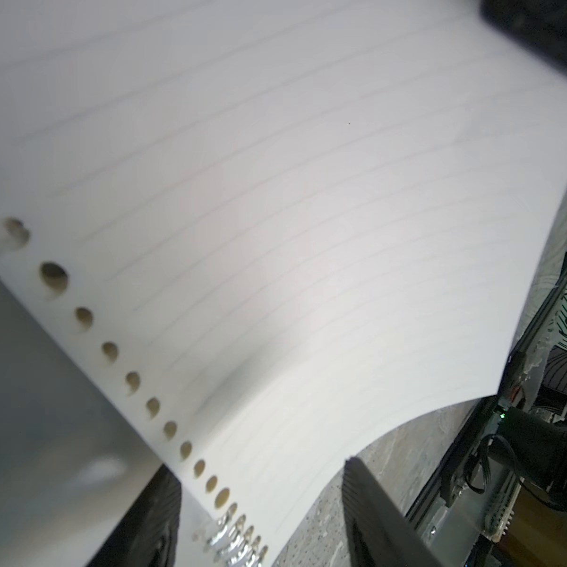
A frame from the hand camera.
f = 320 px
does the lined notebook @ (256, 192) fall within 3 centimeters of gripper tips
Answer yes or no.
No
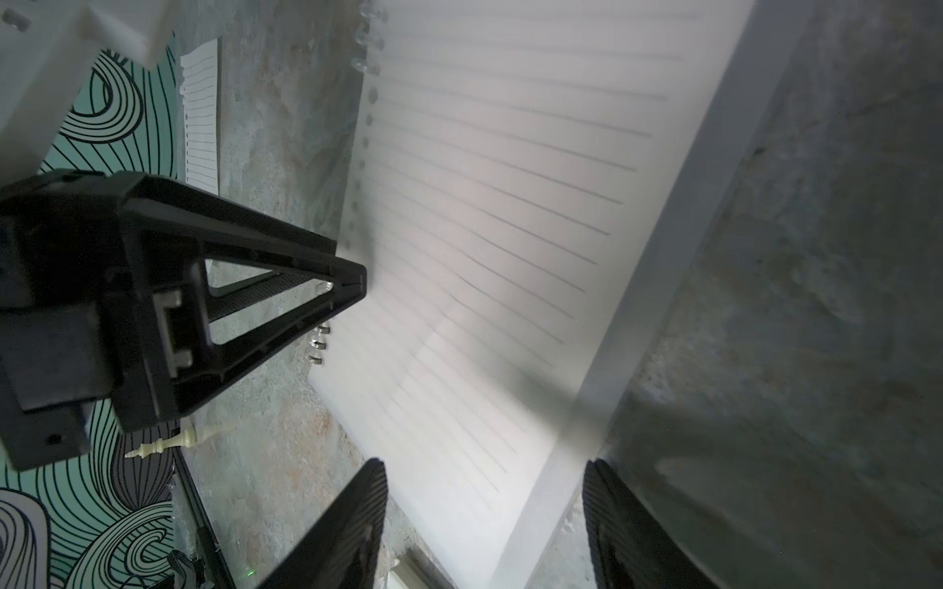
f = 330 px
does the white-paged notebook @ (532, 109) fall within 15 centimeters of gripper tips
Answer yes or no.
Yes
